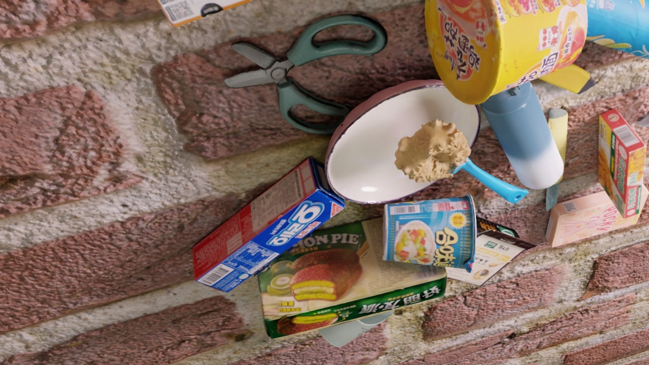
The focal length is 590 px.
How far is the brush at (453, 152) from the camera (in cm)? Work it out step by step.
Edges: (394, 162), (528, 191)
Physical size across the view ≈ 16.5 cm
Apparent size = √((528 − 394)² + (191 − 162)²) = 137 px
Distance from the camera = focal length × physical size / apparent size = 590 × 16.5 / 137 = 71.1 cm
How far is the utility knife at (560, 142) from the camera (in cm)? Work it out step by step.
Edges: (557, 108), (554, 205)
Physical size across the view ≈ 13.7 cm
Apparent size = √((557 − 554)² + (205 − 108)²) = 97 px
Distance from the camera = focal length × physical size / apparent size = 590 × 13.7 / 97 = 83.3 cm
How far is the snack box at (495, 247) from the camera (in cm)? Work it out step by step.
Edges: (509, 227), (473, 284)
Physical size across the view ≈ 10.2 cm
Apparent size = √((509 − 473)² + (284 − 227)²) = 67 px
Distance from the camera = focal length × physical size / apparent size = 590 × 10.2 / 67 = 89.8 cm
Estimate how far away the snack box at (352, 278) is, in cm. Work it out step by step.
Edges: (262, 314), (443, 267)
Physical size across the view ≈ 24.9 cm
Apparent size = √((443 − 262)² + (314 − 267)²) = 187 px
Distance from the camera = focal length × physical size / apparent size = 590 × 24.9 / 187 = 78.6 cm
